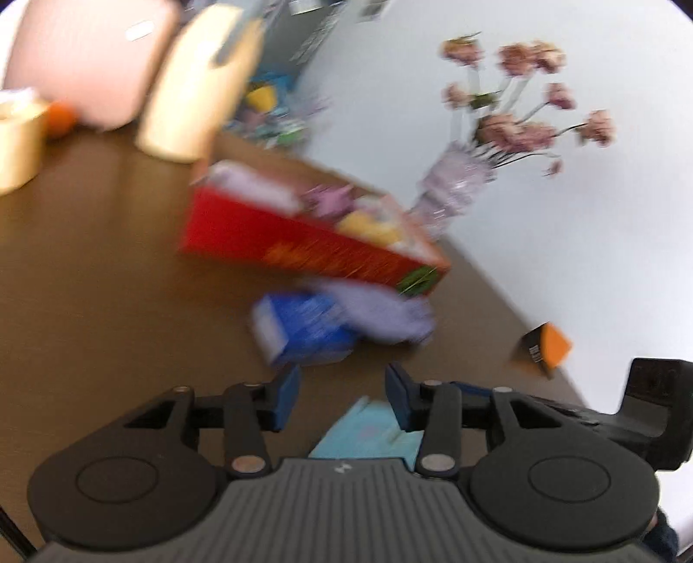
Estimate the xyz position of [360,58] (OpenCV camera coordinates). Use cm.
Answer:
(10.5, -150.3, 171.7)

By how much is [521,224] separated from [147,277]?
856mm

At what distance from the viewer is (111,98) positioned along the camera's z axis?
339mm

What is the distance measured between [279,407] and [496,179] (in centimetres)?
97.2

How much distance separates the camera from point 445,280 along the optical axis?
605 millimetres

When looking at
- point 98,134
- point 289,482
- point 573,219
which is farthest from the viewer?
point 573,219

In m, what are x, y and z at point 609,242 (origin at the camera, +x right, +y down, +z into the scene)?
(0.616, -0.109, 0.561)

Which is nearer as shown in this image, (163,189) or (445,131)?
(163,189)

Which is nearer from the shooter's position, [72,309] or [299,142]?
[72,309]

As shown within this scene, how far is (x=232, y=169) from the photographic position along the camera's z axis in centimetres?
36.6

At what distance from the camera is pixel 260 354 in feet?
0.781

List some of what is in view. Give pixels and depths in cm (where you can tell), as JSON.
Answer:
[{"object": "blue packet", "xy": [299, 328], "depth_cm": 24.5}, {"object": "purple fabric pouch", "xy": [381, 312], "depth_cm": 29.9}, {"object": "small orange-and-black box", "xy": [543, 351], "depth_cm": 56.3}, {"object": "red cardboard box", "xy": [302, 242], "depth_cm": 31.9}, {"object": "fluffy light-blue plush toy", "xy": [368, 433]}]

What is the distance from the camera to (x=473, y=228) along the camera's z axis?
35.81 inches

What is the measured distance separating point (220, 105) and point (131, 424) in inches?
18.80

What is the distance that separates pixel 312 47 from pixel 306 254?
119.32 inches

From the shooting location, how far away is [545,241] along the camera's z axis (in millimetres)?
708

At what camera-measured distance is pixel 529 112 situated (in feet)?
2.489

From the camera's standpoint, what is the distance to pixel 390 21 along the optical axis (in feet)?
4.918
